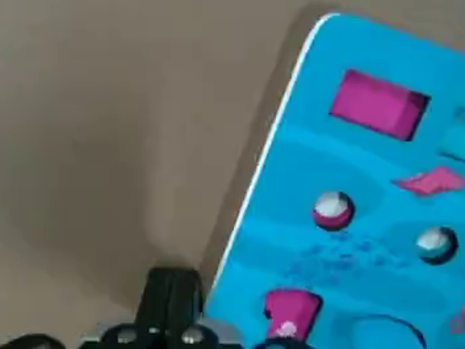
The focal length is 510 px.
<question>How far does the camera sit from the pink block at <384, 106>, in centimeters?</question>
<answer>Somewhere near 14.7cm.</answer>
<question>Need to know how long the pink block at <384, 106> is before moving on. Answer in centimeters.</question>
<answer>My estimate is 2.5cm.</answer>
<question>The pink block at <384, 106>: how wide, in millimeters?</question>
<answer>Around 14mm across.</answer>
